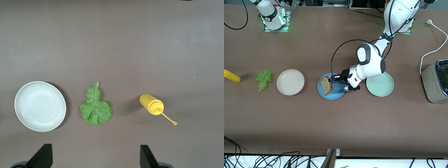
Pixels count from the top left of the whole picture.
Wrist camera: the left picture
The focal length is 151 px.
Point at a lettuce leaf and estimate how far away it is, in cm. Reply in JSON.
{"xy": [95, 108], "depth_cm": 57.6}
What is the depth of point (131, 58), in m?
0.558
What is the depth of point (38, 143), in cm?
62.0
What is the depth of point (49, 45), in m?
0.553
